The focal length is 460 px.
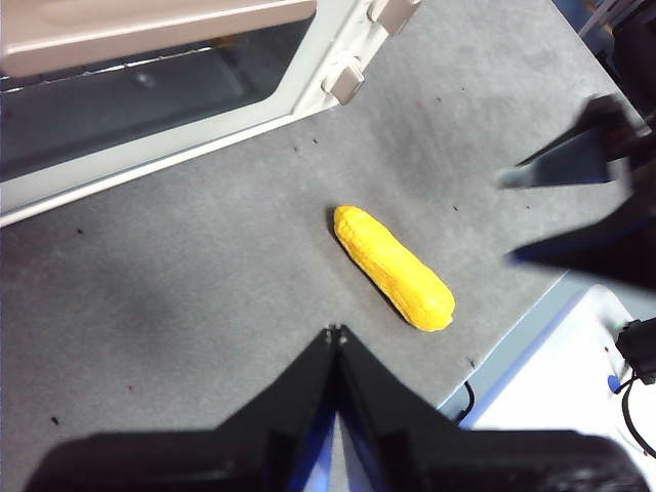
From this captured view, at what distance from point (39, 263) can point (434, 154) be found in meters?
0.380

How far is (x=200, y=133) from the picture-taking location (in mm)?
328

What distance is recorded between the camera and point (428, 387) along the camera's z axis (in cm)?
38.9

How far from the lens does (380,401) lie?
87 millimetres

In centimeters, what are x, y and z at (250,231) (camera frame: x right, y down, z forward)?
(-6.8, -1.2, 37.2)

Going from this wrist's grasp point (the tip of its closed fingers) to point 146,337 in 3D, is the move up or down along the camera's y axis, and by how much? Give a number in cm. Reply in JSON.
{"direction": "down", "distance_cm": 3.0}

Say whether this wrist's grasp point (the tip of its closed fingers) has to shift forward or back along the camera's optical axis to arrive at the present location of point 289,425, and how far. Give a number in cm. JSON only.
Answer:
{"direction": "back", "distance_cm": 4.4}

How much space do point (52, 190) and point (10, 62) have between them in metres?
0.149

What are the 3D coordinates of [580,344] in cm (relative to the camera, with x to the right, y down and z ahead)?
(25.6, 10.3, 48.9)

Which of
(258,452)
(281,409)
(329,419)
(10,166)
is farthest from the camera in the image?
(10,166)

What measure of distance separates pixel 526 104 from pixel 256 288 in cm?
47.4

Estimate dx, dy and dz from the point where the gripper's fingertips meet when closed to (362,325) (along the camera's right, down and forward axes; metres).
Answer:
(0.021, 0.035, 0.260)

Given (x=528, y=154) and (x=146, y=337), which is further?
(x=528, y=154)

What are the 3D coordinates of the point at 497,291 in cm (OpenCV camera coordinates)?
(16.2, 4.5, 46.8)

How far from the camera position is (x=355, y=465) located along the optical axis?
3.77 inches

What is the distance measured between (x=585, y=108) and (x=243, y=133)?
24.1cm

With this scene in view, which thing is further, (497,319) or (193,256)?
(497,319)

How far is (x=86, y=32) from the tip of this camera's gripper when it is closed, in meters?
0.138

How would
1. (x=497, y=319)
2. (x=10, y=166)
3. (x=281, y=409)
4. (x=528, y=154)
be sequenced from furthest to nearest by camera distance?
(x=528, y=154), (x=497, y=319), (x=10, y=166), (x=281, y=409)

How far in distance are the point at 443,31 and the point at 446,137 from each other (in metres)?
0.178

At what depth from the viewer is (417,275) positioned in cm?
37.8

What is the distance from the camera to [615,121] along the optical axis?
0.272 meters

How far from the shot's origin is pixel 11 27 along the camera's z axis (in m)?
0.148

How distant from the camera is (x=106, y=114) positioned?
27.8 cm

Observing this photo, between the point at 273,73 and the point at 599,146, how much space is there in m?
0.212

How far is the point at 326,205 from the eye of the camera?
16.36 inches

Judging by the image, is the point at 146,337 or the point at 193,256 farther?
the point at 193,256
